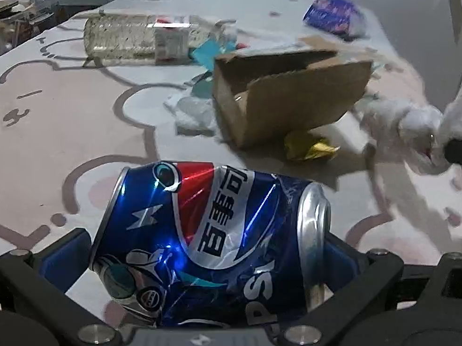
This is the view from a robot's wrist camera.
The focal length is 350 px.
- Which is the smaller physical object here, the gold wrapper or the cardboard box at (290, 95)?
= gold wrapper
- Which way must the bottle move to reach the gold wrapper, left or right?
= right
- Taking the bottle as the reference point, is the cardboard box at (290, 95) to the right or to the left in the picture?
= right
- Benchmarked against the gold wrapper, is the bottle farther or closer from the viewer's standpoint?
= farther
